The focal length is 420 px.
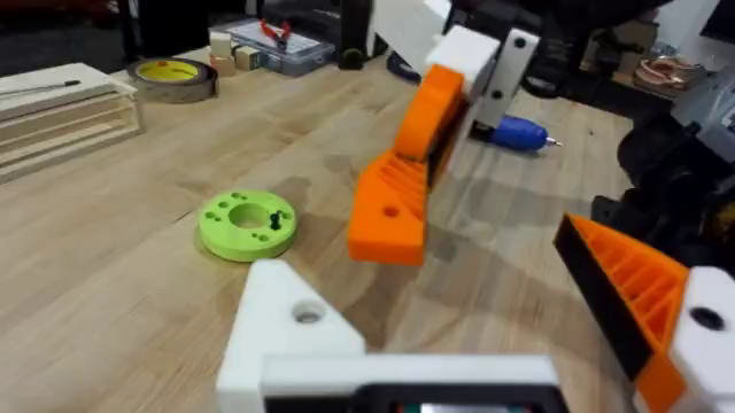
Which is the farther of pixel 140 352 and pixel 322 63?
pixel 322 63

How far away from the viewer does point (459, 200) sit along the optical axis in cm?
50.8

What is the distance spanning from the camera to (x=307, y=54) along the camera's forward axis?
28.73 inches

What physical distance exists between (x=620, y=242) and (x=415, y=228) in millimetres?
92

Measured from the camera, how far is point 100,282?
33.0 cm

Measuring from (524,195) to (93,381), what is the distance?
487 millimetres

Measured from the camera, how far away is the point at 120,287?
1.080 feet

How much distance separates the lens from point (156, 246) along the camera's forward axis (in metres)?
0.370

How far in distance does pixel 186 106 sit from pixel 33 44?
9.389ft

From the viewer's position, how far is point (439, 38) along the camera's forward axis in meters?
0.307

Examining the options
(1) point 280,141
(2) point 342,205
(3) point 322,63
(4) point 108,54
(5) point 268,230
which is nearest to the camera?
(5) point 268,230

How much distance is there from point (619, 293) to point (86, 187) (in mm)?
459

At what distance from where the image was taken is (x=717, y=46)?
1.625m

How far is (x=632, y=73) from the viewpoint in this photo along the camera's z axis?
1496 mm

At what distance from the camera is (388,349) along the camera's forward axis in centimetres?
32.6

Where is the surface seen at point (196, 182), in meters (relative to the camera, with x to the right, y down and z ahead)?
(-0.180, -0.030, 0.449)

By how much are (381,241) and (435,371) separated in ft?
0.293

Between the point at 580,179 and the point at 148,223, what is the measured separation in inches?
21.98

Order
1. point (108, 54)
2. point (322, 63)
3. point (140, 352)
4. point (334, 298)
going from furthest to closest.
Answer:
1. point (108, 54)
2. point (322, 63)
3. point (334, 298)
4. point (140, 352)

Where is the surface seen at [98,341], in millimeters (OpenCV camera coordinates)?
(-186, 91, 292)

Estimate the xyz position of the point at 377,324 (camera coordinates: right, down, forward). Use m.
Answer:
(0.011, 0.093, 0.343)

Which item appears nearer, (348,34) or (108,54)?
(348,34)
